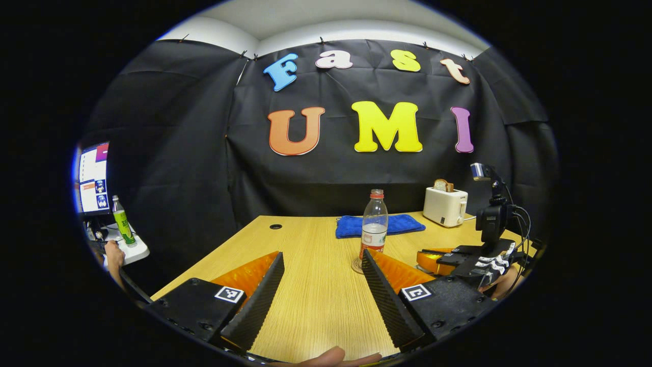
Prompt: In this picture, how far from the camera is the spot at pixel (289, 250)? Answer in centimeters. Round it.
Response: The camera is 42 cm from the spot at pixel (289, 250).

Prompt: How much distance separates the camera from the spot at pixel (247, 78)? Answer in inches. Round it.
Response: I'd estimate 28 in.

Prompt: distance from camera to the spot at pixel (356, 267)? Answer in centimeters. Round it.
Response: It's 32 cm away.

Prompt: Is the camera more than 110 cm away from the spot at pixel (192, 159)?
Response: no

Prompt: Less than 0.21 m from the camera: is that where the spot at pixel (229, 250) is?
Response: no

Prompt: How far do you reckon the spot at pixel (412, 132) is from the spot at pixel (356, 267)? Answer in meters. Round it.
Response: I'd say 0.69 m.

